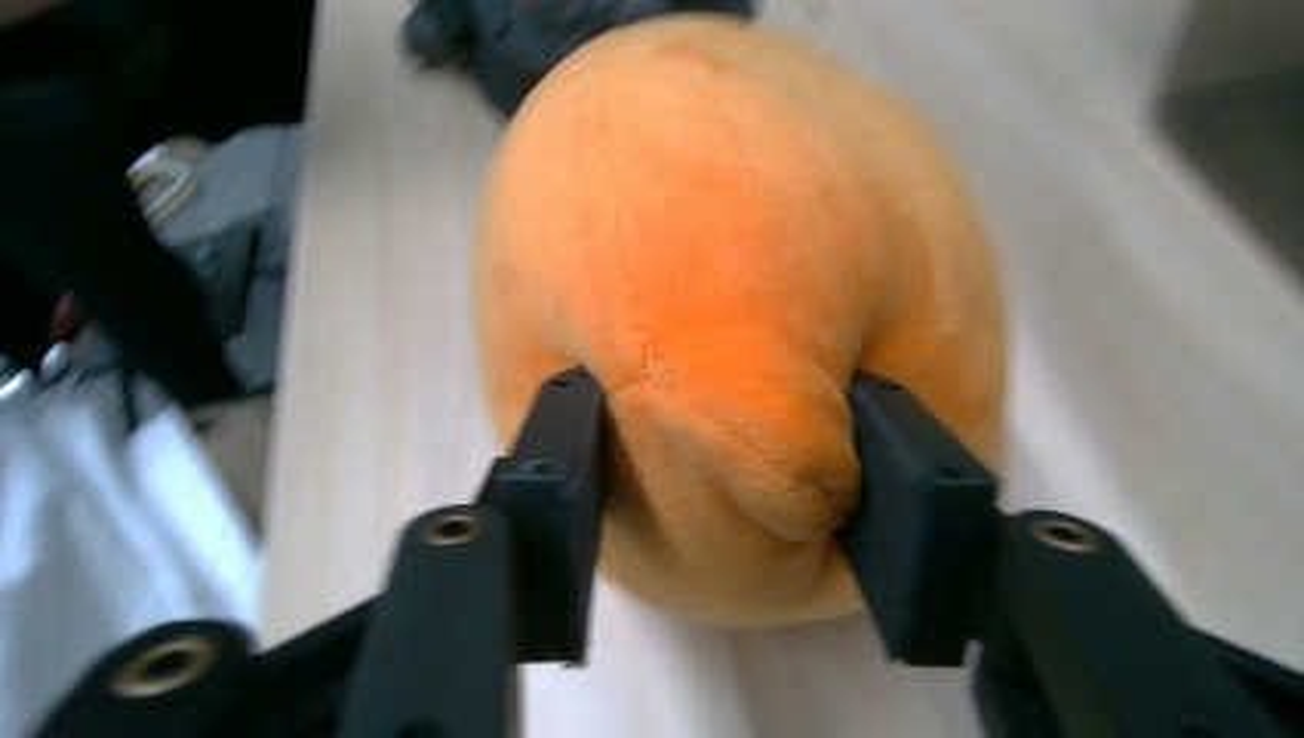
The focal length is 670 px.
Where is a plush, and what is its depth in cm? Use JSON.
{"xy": [730, 250], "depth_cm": 9.2}
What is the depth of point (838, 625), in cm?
16.9
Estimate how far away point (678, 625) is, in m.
0.174
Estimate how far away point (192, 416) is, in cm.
35.2
